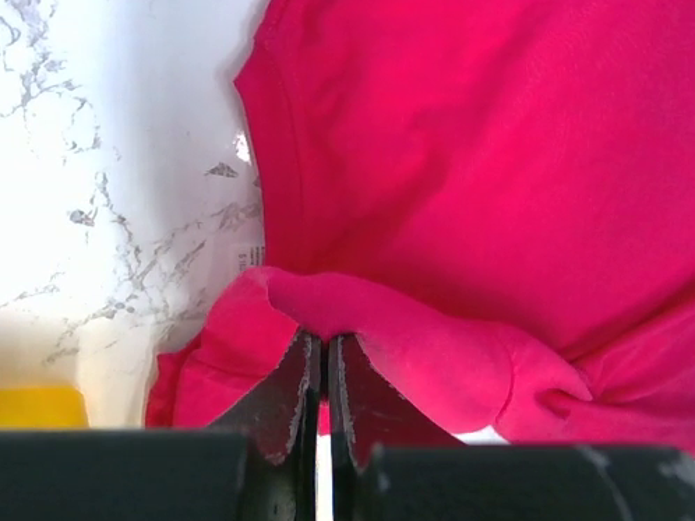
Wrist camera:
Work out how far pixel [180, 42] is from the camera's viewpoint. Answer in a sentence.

The z-distance from the camera to pixel [180, 42] is 21.6 centimeters.

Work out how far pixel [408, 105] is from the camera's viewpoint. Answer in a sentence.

The z-distance from the camera to pixel [408, 105] is 27.0 centimeters.

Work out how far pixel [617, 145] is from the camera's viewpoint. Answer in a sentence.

The z-distance from the camera to pixel [617, 145] is 34.1 centimeters.

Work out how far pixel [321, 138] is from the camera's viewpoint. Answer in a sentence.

The z-distance from the camera to pixel [321, 138] is 25.8 centimeters.

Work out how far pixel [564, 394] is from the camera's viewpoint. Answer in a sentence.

The z-distance from the camera to pixel [564, 394] is 39.0 centimeters.

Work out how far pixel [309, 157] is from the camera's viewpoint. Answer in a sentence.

The z-distance from the camera to pixel [309, 157] is 25.9 centimeters.

